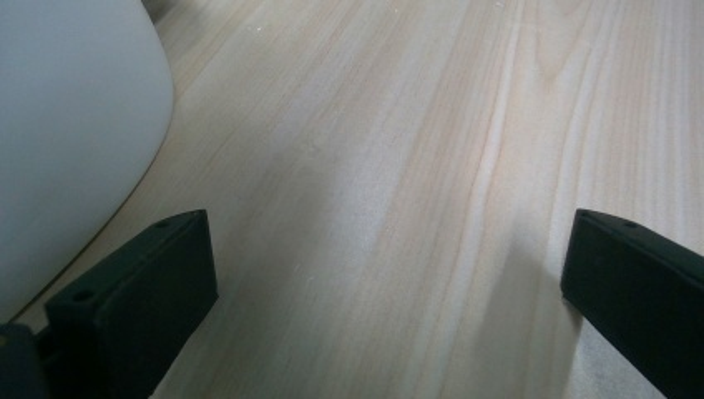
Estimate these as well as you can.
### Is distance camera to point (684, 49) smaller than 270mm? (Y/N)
Y

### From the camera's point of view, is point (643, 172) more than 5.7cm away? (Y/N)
Y

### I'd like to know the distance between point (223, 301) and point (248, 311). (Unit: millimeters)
roughly 7mm

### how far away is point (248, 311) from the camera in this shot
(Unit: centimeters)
About 9.3cm from the camera.

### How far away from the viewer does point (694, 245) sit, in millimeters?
The depth is 102mm.

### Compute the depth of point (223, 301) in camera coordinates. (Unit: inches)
Roughly 3.7in from the viewpoint.

